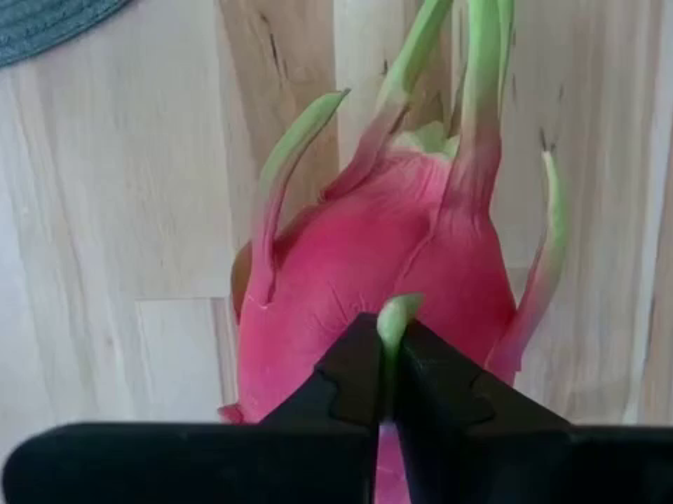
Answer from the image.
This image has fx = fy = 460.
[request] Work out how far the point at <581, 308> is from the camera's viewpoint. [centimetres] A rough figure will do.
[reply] Around 19 cm.
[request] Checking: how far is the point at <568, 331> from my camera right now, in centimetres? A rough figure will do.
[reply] Around 19 cm.
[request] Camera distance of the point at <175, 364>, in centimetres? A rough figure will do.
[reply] Around 20 cm.
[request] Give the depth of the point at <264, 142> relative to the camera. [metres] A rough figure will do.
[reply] Around 0.18 m.
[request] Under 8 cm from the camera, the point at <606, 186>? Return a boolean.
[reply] False
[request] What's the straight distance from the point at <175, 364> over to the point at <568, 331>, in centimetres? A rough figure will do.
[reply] Around 17 cm.
